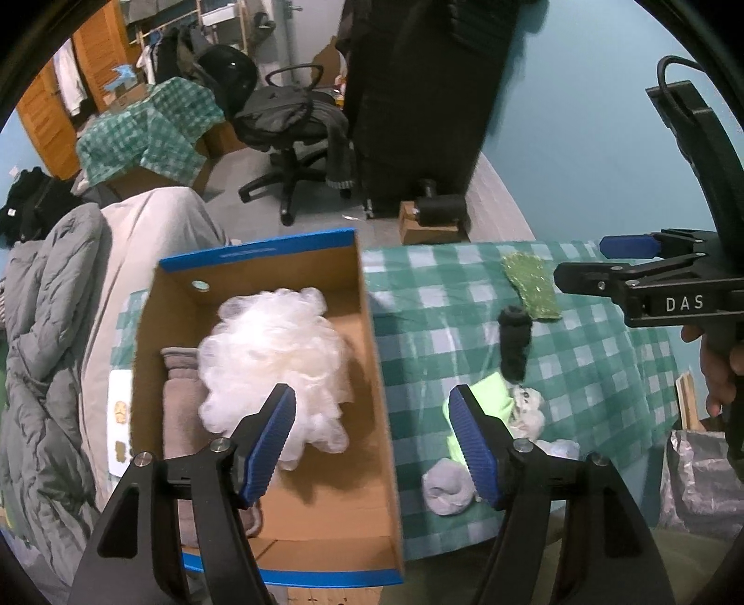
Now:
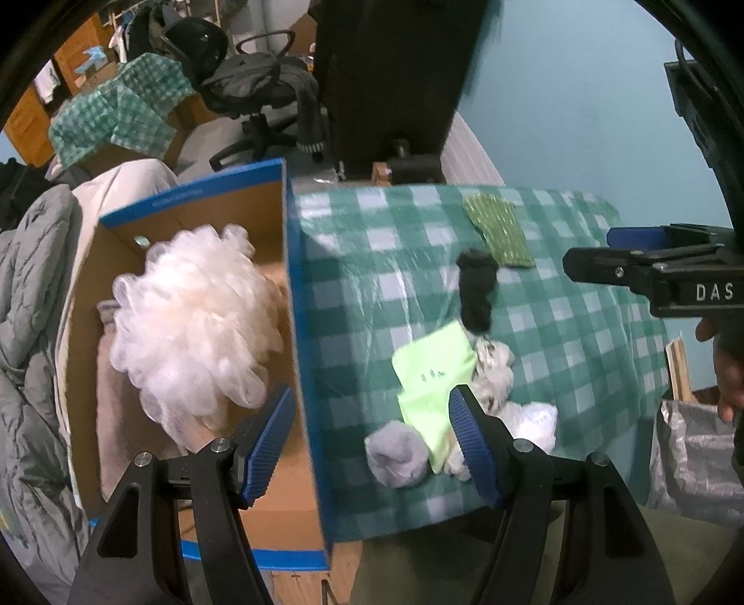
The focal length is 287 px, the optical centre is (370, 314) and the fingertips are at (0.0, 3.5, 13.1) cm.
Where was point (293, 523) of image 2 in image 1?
[366, 547]
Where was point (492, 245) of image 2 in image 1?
[526, 301]
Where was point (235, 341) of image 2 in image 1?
[325, 399]
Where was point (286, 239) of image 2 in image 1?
[366, 308]
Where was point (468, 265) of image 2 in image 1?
[509, 324]
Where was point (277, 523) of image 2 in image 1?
[352, 548]
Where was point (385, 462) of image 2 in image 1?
[439, 493]
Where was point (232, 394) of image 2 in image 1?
[319, 443]
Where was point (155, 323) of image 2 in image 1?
[247, 381]
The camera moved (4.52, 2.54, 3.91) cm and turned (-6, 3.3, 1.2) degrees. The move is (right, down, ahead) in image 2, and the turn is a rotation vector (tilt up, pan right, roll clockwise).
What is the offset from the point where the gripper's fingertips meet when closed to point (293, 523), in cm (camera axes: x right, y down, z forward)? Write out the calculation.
Same point in image 1: (366, 547)
Lens distortion: too large to triangulate
Estimated depth ≈ 19.6 cm
Right of the camera ≈ -6.8 cm
Down from the camera ≈ 18.4 cm
Offset = (right, down, depth) − fingertips = (-6.8, 18.4, 19.6) − (0.0, 3.5, 13.1) = (-6.8, 14.9, 6.5) cm
Between the fingers? no
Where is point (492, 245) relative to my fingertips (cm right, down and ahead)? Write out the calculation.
Same point in image 1: (526, 301)
Lens distortion: too large to triangulate
Estimated depth ≈ 31.0 cm
Right of the camera ≈ 14.4 cm
Down from the camera ≈ -8.1 cm
Offset = (right, down, depth) − fingertips = (14.4, -8.1, 31.0) − (0.0, 3.5, 13.1) = (14.4, -11.6, 17.9) cm
Between the fingers? no
